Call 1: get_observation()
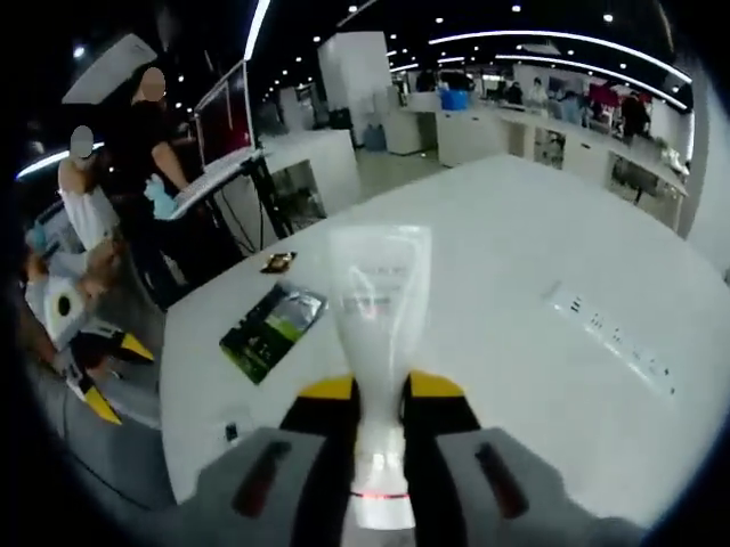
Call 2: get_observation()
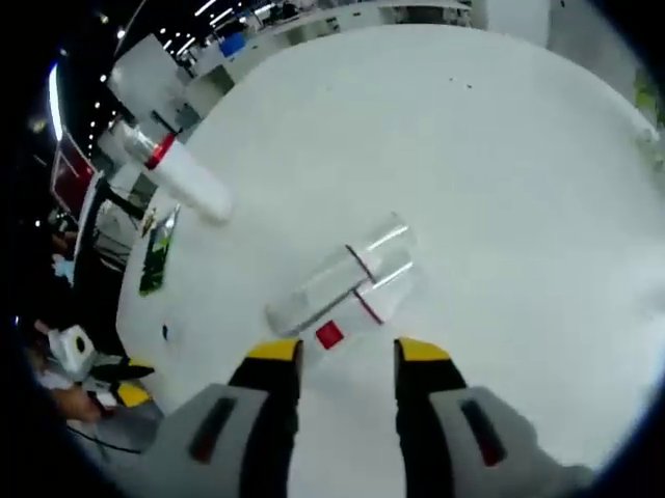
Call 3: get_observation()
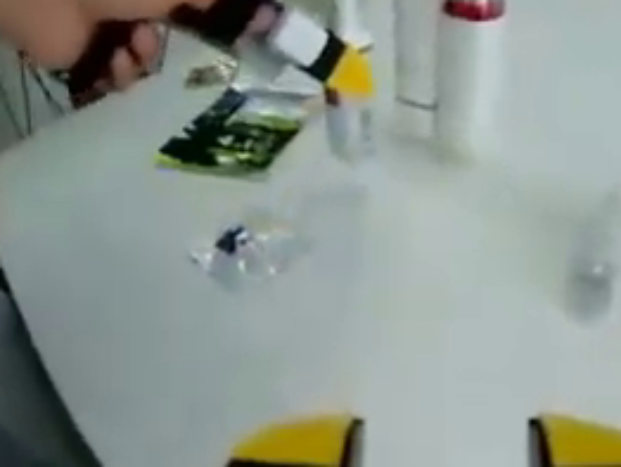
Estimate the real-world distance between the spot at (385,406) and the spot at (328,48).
0.19 m
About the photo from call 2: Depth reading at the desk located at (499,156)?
0.17 m
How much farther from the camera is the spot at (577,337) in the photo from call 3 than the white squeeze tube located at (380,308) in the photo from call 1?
0.12 m
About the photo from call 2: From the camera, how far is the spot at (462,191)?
0.17 m
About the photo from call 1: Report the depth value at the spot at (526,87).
2.85 m
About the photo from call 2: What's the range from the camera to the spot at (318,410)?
0.13 m
